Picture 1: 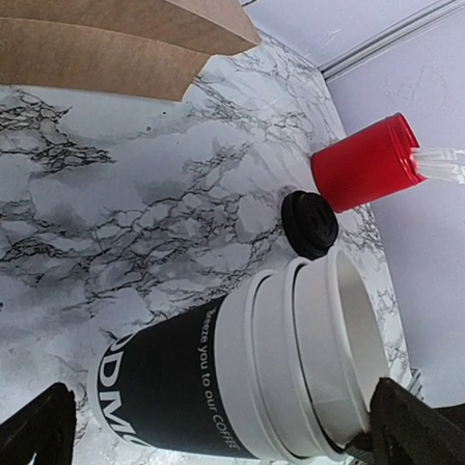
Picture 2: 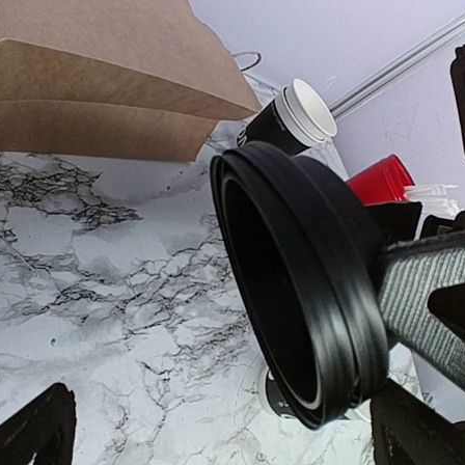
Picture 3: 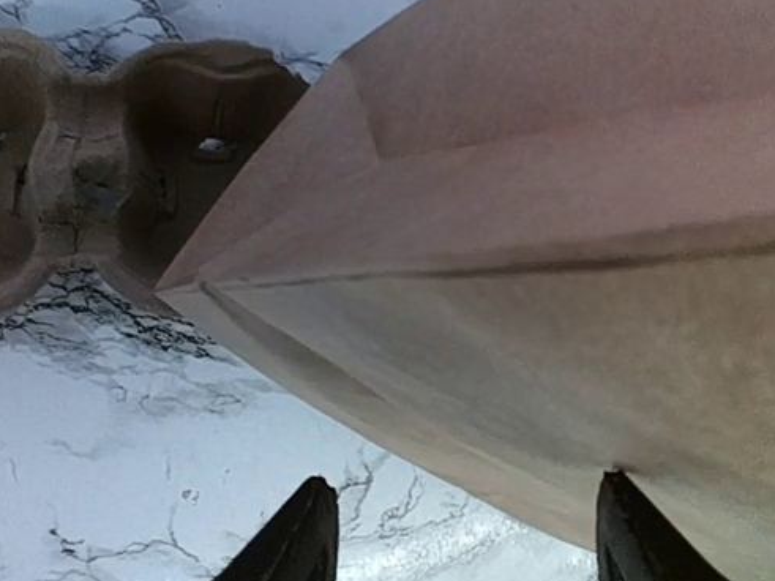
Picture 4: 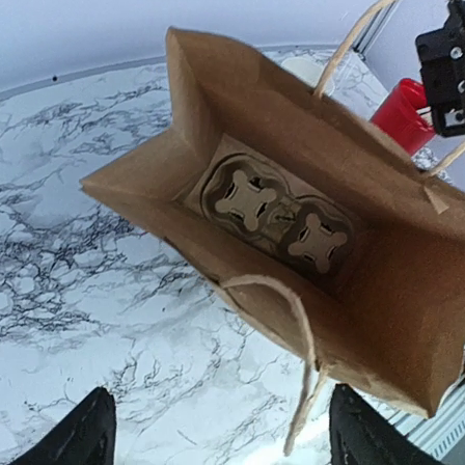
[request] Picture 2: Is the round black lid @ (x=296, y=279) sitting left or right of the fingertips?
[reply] Right
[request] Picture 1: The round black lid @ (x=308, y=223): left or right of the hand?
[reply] Right
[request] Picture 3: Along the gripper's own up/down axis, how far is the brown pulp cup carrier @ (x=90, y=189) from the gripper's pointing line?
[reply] Up 3.4 centimeters
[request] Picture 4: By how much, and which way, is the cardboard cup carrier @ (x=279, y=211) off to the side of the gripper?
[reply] Right 7.7 centimeters
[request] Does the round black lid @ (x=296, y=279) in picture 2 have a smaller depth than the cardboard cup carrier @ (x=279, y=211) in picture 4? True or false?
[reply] True
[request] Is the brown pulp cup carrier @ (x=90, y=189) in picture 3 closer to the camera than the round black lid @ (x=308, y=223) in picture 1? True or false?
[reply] True
